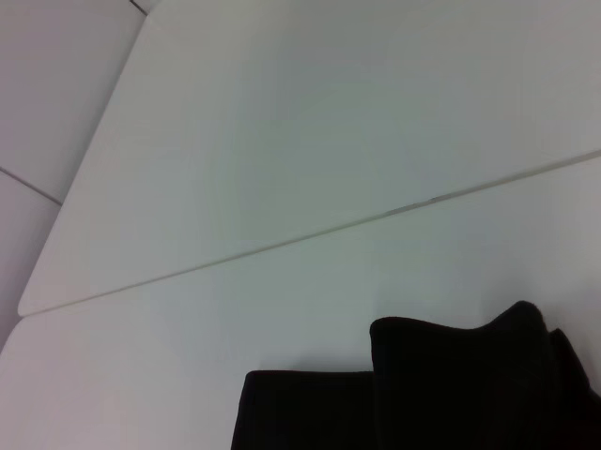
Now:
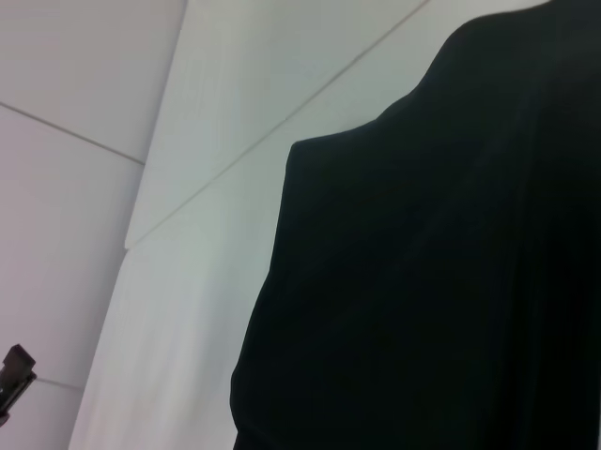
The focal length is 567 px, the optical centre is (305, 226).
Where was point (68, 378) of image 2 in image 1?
out of view
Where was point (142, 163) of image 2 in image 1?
[58, 203]
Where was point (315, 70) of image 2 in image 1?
[361, 185]
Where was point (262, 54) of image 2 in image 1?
[266, 128]
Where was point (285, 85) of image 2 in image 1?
[307, 186]
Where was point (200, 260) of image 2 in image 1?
[147, 394]
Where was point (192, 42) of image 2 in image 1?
[149, 71]
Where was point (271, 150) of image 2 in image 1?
[283, 273]
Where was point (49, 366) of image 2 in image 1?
out of view
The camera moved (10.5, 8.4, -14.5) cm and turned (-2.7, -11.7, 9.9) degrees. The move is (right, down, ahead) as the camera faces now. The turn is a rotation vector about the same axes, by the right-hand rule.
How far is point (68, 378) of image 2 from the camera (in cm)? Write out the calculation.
Match in image 1: out of view, so can't triangulate
Estimated depth ≈ 85.9 cm
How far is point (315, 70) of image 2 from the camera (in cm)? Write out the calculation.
Match in image 1: (361, 185)
Lens distortion: small
Without the rotation = (361, 185) rotated by (2.7, 11.7, -9.9) degrees = (471, 136)
Shift in x = 471 − 315 = 156 px
Pixels from centre = 471 − 305 = 166 px
Depth = (focal length × move right − pixels from centre × move ahead) / shift = (567 × 10.5 − 166 × (-14.5)) / 156 = (5953.5 − (-2407)) / 156 = 8360.5 / 156 = 53.6 cm
